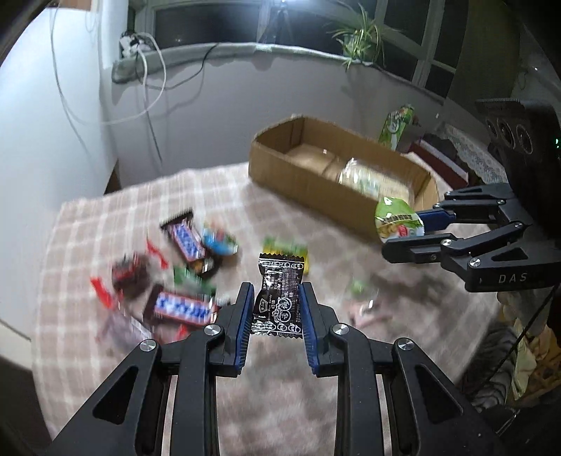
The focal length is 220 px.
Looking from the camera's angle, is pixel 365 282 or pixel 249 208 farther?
pixel 249 208

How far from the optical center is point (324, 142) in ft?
1.194

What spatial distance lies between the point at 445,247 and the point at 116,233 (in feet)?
1.068

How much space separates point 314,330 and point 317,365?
0.016m

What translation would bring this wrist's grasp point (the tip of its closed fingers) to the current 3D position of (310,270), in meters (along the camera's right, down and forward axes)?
(0.035, 0.004, 0.087)

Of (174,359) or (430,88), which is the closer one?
(174,359)

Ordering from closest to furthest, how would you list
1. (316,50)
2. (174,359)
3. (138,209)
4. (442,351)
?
(174,359) < (442,351) < (138,209) < (316,50)

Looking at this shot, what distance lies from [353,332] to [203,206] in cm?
23.1

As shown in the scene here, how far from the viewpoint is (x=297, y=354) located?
0.159 m

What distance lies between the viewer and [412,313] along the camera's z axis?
0.189 m

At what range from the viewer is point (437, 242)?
0.121 m

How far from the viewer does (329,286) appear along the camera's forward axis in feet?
0.679

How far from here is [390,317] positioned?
18.6 cm

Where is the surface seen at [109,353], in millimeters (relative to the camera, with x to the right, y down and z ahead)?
(-151, 109, 128)

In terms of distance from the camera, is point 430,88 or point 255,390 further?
point 430,88

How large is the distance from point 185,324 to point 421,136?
3.813 feet

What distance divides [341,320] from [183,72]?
0.681m

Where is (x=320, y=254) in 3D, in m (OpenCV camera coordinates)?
(0.049, 0.024, 0.232)

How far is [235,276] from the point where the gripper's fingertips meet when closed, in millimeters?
83

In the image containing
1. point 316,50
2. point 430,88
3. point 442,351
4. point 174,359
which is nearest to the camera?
point 174,359

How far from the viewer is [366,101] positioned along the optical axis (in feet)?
2.339

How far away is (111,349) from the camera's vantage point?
0.131 metres

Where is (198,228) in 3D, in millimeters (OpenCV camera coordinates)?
(-89, -5, 234)

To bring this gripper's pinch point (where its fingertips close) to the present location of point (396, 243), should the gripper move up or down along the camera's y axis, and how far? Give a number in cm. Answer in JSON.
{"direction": "up", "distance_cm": 2.7}

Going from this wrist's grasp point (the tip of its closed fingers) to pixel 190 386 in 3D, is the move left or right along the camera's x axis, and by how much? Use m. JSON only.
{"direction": "left", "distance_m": 0.024}

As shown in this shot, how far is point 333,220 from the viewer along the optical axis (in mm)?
268

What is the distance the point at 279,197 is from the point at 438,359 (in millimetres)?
284
